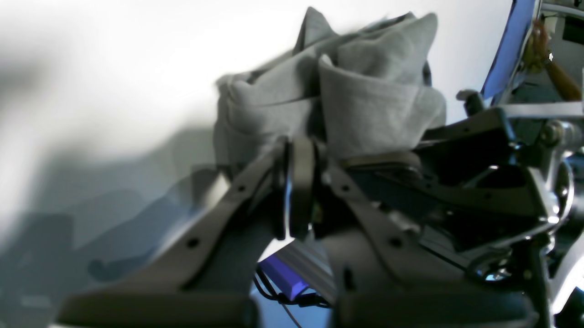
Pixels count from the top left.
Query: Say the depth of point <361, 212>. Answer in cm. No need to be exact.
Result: 8 centimetres
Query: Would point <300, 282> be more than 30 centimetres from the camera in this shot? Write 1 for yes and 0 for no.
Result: 1
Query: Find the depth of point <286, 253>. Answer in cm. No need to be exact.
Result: 44 centimetres
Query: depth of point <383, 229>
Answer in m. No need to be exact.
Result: 0.07 metres
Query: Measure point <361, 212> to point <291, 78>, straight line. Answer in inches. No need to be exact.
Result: 5 inches
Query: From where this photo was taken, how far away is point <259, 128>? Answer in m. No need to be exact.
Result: 0.17 metres
